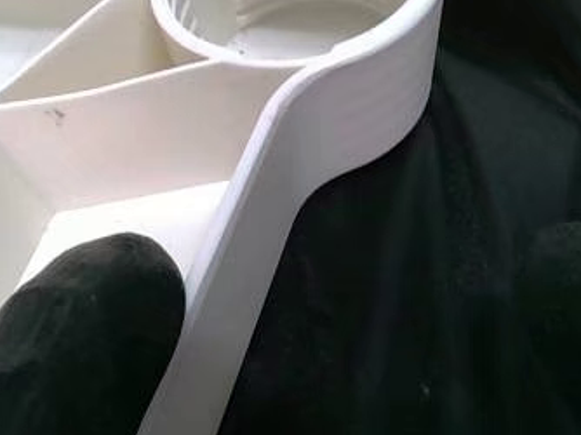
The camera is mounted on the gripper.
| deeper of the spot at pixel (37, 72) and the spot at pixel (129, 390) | the spot at pixel (37, 72) |
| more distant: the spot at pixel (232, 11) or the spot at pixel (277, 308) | the spot at pixel (232, 11) |
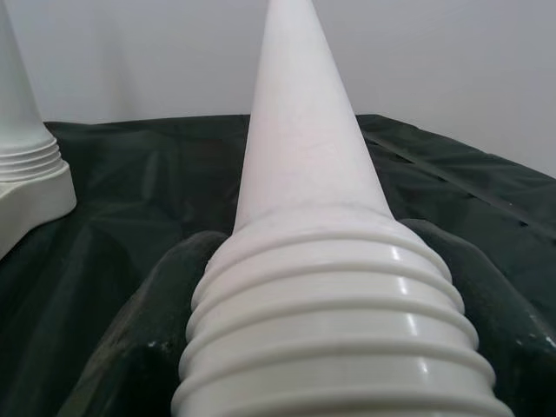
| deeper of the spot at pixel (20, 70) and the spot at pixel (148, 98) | the spot at pixel (148, 98) |
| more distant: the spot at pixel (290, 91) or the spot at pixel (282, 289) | the spot at pixel (290, 91) |
